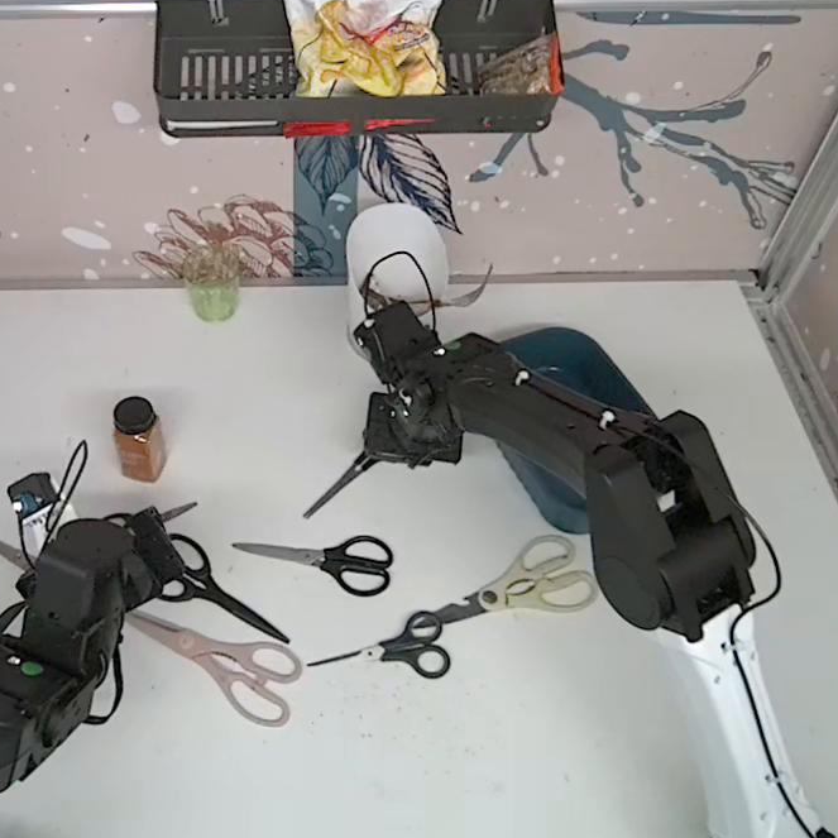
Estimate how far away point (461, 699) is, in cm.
88.0
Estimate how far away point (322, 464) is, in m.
1.038
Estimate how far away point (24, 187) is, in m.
1.159
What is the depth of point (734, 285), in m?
1.231
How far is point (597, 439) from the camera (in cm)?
64.4
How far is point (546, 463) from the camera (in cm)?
68.1
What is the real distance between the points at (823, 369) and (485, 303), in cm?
50.0
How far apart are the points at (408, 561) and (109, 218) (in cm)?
59.3
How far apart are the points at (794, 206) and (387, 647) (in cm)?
78.3
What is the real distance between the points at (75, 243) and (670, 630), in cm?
88.9
